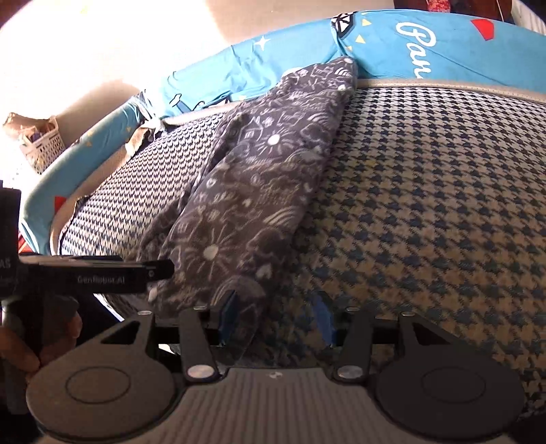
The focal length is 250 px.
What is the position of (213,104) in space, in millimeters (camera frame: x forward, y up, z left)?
(623, 368, 172)

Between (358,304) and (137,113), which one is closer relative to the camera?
(358,304)

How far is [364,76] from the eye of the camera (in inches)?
17.27

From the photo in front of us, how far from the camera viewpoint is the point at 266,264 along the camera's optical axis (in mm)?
204

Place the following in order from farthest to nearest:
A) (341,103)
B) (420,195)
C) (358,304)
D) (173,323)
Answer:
(341,103) → (420,195) → (358,304) → (173,323)

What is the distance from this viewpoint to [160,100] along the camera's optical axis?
69.4cm

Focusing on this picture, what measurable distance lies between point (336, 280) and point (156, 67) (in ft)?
3.571

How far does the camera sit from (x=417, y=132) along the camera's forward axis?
0.970ft

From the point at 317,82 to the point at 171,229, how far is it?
1.187 feet

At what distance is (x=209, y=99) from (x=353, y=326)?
2.371 ft

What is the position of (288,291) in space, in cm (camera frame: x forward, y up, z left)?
(20.6, -4.5, -1.1)

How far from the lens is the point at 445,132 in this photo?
27.7cm

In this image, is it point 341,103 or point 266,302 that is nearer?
point 266,302

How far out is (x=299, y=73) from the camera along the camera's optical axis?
1.339 ft

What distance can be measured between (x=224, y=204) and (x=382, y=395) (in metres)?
0.238

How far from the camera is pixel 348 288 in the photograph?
0.189m

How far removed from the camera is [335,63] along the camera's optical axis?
1.277 ft

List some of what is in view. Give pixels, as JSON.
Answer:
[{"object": "white lattice basket", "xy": [40, 149]}]
